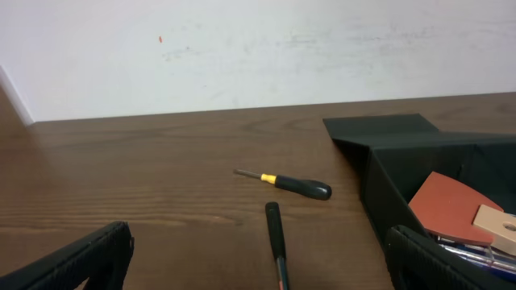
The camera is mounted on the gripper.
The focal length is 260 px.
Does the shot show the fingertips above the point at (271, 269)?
Yes.
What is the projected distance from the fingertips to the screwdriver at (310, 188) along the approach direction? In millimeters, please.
215 mm.
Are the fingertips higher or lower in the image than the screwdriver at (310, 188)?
Lower.
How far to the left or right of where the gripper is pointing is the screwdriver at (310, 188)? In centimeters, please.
Right by 6.7 cm.
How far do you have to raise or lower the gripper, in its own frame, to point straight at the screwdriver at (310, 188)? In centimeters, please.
Down by 13.1 cm.
